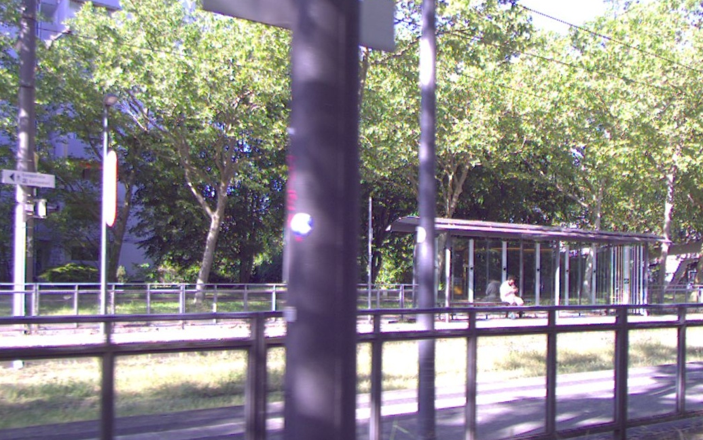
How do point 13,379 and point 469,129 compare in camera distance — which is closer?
point 13,379

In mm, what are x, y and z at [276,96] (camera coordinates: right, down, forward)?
(-309, -486, 2810)

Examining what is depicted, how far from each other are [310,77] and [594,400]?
15.0 ft

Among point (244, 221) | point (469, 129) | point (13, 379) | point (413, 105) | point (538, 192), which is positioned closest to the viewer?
point (413, 105)

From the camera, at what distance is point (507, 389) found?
646 centimetres

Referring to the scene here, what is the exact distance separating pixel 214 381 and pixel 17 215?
2697cm

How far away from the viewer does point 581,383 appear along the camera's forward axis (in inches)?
267

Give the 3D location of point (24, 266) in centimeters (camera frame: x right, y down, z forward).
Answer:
(-2332, 316, 4757)

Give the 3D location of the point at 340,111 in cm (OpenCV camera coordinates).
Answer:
(-5, -43, 281)

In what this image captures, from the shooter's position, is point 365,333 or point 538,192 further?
point 538,192

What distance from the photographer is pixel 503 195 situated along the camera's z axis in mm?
43333

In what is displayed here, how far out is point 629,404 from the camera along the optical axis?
5814 mm

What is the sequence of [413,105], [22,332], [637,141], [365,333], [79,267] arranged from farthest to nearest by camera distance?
[79,267]
[637,141]
[22,332]
[413,105]
[365,333]

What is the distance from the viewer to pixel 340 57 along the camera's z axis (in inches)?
112

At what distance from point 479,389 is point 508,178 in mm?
39727

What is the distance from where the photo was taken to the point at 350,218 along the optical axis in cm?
278

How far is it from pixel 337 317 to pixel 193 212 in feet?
105

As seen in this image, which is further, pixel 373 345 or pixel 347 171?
pixel 373 345

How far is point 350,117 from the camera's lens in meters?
2.86

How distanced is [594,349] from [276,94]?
10.7m

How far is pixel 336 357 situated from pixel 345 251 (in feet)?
1.38

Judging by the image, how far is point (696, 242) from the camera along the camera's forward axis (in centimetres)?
5784

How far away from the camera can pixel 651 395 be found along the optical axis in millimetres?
6216
